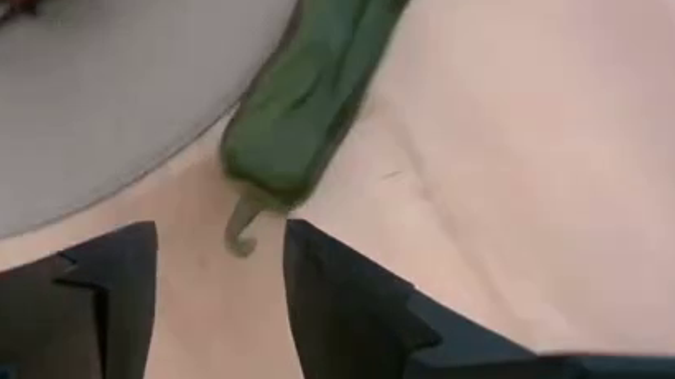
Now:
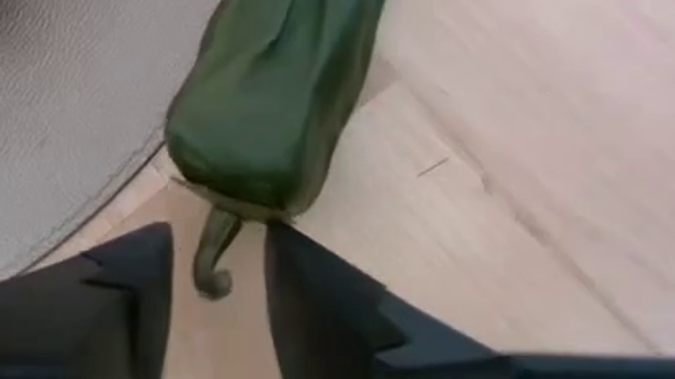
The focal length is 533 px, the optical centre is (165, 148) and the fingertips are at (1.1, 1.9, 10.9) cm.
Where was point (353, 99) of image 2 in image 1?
[347, 128]
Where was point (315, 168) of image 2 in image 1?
[315, 176]
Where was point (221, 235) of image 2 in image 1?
[246, 215]
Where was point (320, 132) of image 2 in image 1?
[323, 155]
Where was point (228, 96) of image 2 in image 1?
[267, 129]
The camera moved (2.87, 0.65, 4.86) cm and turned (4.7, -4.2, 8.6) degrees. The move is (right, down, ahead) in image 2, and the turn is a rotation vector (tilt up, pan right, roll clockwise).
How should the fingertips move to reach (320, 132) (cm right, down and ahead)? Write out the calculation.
In image 1: (323, 155)
Lens distortion: small
With the camera's turn undone = (323, 155) rotated by (-4.7, 4.2, -8.6) degrees = (369, 172)
Parallax in x = 369 - 320 = 49 px
Pixels from centre = 369 - 165 = 204 px
Depth = (focal length × move right - pixels from centre × move ahead) / parallax = (533 × 2.87 - 204 × 4.86) / 49 = (1529.71 - 991.44) / 49 = 538.27 / 49 = 11.0 cm
Right of the camera = (x - centre x) × depth / focal length = (320 - 165) × 11.0 / 533 = 3.2 cm
Down from the camera = (y - centre y) × depth / focal length = (132 - 148) × 11.0 / 533 = -0.3 cm
Offset = (right, down, depth) - fingertips = (3.2, -0.3, 11.0) - (1.1, 1.9, 10.9) = (2.1, -2.2, 0.1) cm
Between the fingers? no
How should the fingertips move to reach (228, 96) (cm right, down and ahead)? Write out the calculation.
In image 1: (267, 129)
Lens distortion: small
With the camera's turn undone = (267, 129) rotated by (-4.7, 4.2, -8.6) degrees = (307, 154)
Parallax in x = 307 - 228 = 79 px
Pixels from centre = 307 - 165 = 142 px
Depth = (focal length × move right - pixels from centre × move ahead) / parallax = (533 × 2.87 - 142 × 4.86) / 79 = (1529.71 - 690.12) / 79 = 839.59 / 79 = 10.6 cm
Right of the camera = (x - centre x) × depth / focal length = (228 - 165) × 10.6 / 533 = 1.3 cm
Down from the camera = (y - centre y) × depth / focal length = (96 - 148) × 10.6 / 533 = -1.0 cm
Offset = (right, down, depth) - fingertips = (1.3, -1.0, 10.6) - (1.1, 1.9, 10.9) = (0.2, -2.9, -0.3) cm
Between the fingers? no
